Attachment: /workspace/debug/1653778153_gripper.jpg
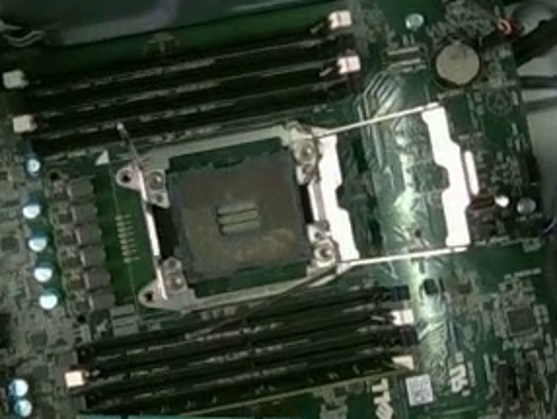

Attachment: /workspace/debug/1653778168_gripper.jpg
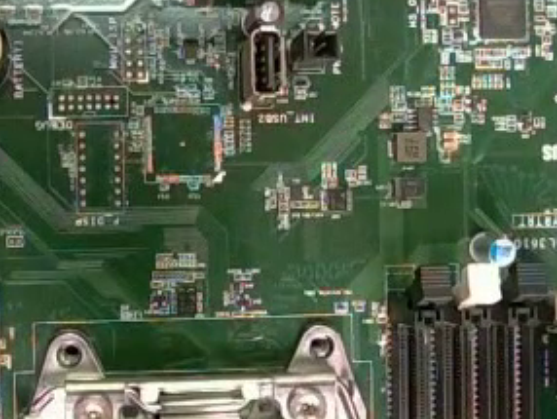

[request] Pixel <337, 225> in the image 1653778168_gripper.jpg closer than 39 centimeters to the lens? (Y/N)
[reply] Y.
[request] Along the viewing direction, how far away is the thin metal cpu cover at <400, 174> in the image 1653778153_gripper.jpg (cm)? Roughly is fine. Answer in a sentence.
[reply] It's roughly 37 centimeters from the lens.
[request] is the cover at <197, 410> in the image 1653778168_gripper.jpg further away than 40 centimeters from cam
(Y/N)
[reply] N.
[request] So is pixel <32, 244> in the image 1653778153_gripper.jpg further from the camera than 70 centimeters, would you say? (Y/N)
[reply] N.
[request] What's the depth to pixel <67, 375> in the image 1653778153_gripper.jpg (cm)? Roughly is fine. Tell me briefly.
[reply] Around 32 centimeters.
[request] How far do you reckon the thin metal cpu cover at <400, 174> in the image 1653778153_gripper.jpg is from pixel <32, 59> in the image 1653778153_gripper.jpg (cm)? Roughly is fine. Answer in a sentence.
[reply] That's roughly 18 centimeters.
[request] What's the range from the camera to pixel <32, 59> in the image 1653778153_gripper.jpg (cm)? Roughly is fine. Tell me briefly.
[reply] 34 centimeters or so.
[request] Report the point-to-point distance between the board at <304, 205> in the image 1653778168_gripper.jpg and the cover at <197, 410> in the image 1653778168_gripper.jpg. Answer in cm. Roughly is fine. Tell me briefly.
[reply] Looks like 5 centimeters.
